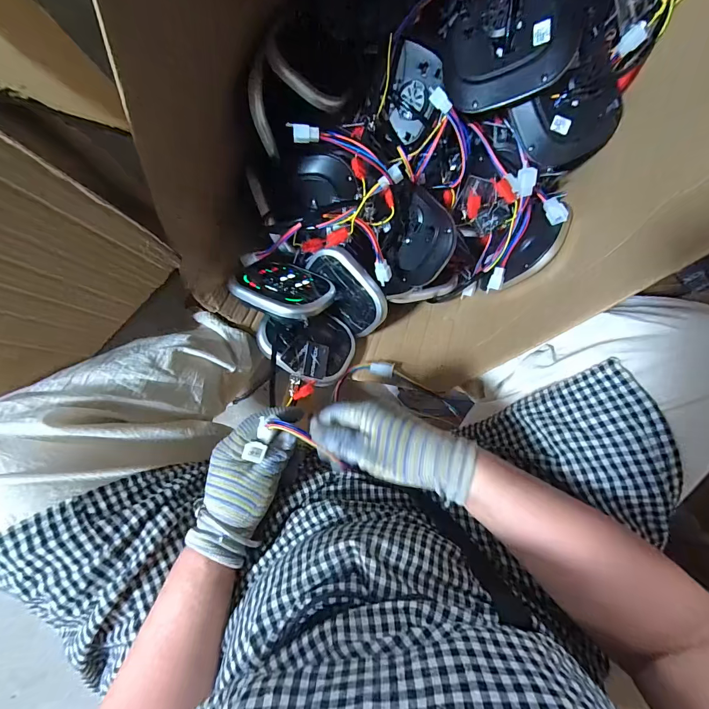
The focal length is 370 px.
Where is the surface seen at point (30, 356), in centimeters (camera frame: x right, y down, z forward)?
(-33.4, 0.2, 38.3)

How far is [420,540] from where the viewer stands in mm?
298

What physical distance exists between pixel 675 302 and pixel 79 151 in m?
0.635

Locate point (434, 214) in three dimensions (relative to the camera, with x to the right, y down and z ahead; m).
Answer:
(0.106, -0.186, 0.495)

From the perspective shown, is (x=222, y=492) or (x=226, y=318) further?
(x=226, y=318)

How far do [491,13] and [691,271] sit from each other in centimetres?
35.1

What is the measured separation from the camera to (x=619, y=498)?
12.58 inches

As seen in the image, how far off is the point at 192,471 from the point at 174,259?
0.780 feet

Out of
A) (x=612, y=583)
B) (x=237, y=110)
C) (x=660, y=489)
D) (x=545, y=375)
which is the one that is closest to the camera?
(x=612, y=583)

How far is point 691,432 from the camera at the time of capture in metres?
0.305

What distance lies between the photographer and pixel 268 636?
26.3 cm

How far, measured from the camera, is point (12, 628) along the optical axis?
724 mm

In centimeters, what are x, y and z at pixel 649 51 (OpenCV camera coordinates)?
(36.0, -37.0, 45.4)

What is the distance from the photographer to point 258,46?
1.440 feet

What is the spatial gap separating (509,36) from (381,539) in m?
0.529

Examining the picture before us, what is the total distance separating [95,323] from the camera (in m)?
0.412

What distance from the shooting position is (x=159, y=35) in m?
0.372

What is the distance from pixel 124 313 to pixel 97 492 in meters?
0.200

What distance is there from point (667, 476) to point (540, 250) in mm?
281

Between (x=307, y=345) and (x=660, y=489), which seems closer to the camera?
(x=660, y=489)

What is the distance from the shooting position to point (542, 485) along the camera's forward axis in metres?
0.289

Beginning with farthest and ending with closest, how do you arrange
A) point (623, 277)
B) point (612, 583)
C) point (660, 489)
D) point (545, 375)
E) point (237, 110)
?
point (237, 110) → point (545, 375) → point (623, 277) → point (660, 489) → point (612, 583)

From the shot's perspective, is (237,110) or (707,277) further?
(237,110)
